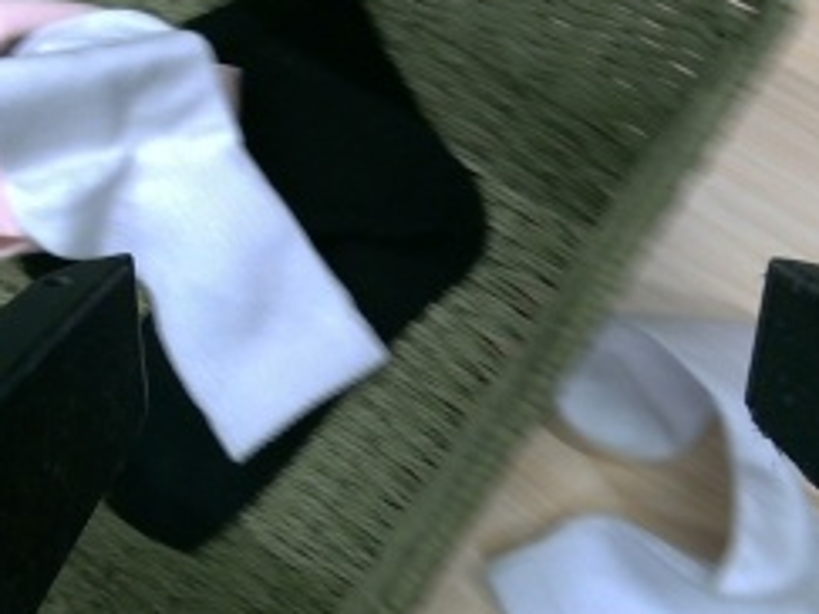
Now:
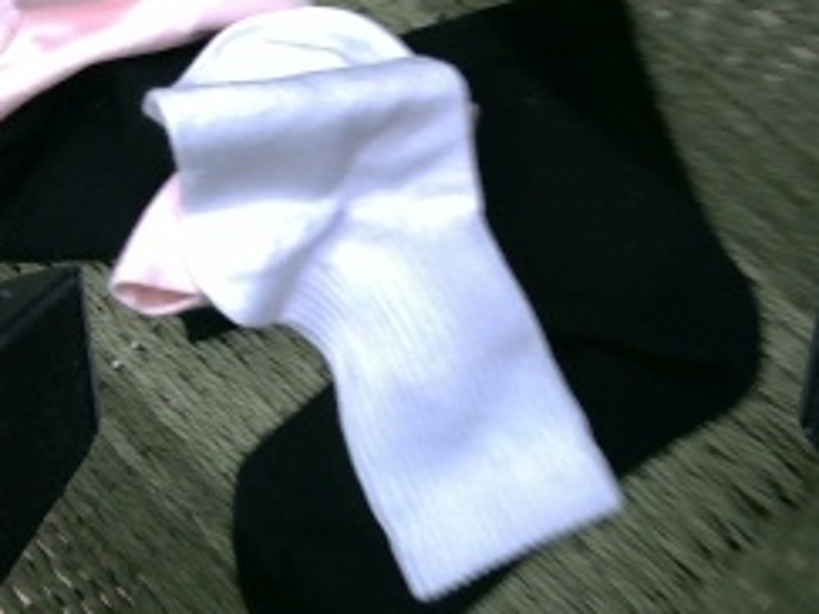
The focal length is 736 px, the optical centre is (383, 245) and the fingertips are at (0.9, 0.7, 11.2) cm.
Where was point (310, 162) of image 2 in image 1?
[89, 116]
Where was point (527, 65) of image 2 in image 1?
[278, 33]
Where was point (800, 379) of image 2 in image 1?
[522, 243]
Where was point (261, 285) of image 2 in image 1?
[70, 221]
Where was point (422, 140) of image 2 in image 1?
[182, 91]
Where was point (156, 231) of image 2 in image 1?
out of view
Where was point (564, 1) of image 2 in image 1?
out of view
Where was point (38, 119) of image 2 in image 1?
out of view
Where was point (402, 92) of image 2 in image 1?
[153, 53]
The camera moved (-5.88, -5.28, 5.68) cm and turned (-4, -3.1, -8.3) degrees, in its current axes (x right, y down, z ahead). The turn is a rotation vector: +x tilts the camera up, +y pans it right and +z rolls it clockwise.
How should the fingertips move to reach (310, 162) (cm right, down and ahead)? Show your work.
Match in image 1: (89, 116)
Lens distortion: small
Corrected for the turn = (89, 116) rotated by (4, 3.1, 8.3) degrees = (155, 27)
Parallax in x = 155 - 310 = -155 px
Pixels from centre = 155 - 383 = -228 px
Depth = (focal length × move right - pixels from centre × move ahead) / parallax = (736 × (-5.88) - (-228) × 5.68) / (-155) = (-4327.68 - (-1295.04)) / (-155) = -3032.64 / (-155) = 19.6 cm
Right of the camera = (x - centre x) × depth / focal length = (310 - 383) × 19.6 / 736 = -1.9 cm
Down from the camera = (y - centre y) × depth / focal length = (162 - 245) × 19.6 / 736 = -2.2 cm
Offset = (right, down, depth) - fingertips = (-1.9, -2.2, 19.6) - (0.9, 0.7, 11.2) = (-2.8, -2.9, 8.4) cm
Between the fingers? no
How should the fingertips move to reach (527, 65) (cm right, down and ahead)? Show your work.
Match in image 1: (278, 33)
Lens distortion: small
Corrected for the turn = (278, 33) rotated by (4, 3.1, 8.3) degrees = (352, -33)
Parallax in x = 352 - 527 = -175 px
Pixels from centre = 352 - 383 = -31 px
Depth = (focal length × move right - pixels from centre × move ahead) / parallax = (736 × (-5.88) - (-31) × 5.68) / (-175) = (-4327.68 - (-176.08)) / (-175) = -4151.6 / (-175) = 23.7 cm
Right of the camera = (x - centre x) × depth / focal length = (527 - 383) × 23.7 / 736 = 4.6 cm
Down from the camera = (y - centre y) × depth / focal length = (65 - 245) × 23.7 / 736 = -5.8 cm
Offset = (right, down, depth) - fingertips = (4.6, -5.8, 23.7) - (0.9, 0.7, 11.2) = (3.7, -6.5, 12.5) cm
Between the fingers? no
